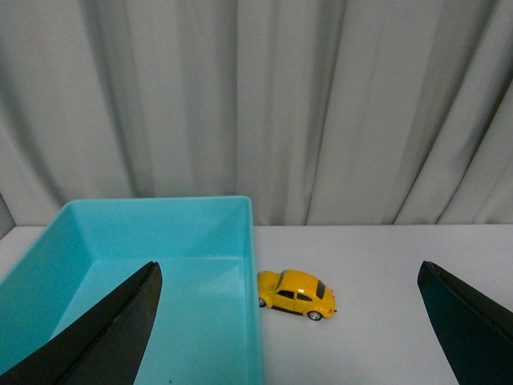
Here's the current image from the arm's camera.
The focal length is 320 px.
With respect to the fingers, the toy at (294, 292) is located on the right.
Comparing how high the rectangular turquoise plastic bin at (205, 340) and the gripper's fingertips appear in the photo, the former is lower.
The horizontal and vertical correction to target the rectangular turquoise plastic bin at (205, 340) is 6.6 cm to the left and 25.0 cm down.
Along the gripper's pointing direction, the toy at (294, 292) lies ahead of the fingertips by 19.4 cm.
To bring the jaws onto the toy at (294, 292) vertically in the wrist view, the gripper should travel 21.7 cm down.
